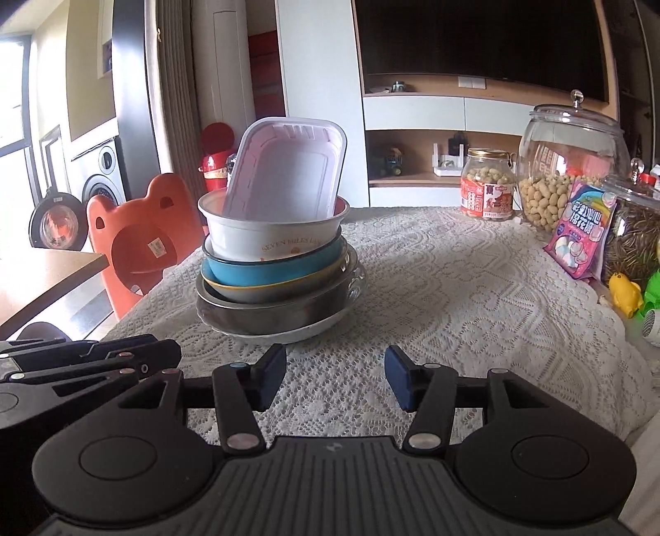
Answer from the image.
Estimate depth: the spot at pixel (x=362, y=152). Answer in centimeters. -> Its depth is about 166.0 centimeters.
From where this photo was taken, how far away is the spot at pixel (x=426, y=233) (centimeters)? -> Its depth is about 52.5 centimeters.
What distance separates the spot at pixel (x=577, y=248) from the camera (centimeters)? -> Roughly 34.6 centimeters.
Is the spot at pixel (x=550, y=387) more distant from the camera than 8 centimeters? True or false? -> true
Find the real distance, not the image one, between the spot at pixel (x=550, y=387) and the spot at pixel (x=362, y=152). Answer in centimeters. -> Looks like 166.9 centimeters.
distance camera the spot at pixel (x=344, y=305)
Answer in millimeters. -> 279 millimeters.
